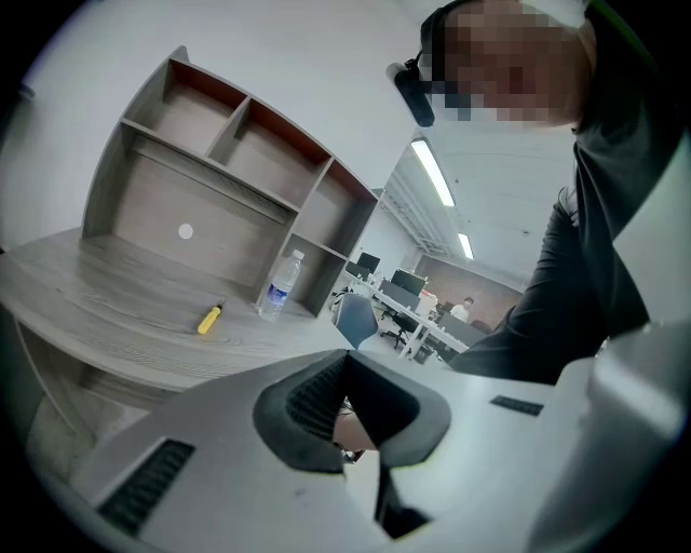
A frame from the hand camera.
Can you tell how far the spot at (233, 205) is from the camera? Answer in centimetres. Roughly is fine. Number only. 46
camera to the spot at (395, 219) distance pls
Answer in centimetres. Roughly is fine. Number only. 427
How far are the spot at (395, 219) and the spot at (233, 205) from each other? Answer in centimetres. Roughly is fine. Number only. 439
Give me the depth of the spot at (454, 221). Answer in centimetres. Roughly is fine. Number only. 293
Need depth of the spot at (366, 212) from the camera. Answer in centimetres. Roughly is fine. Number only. 65
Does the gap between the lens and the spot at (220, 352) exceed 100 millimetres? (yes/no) Yes
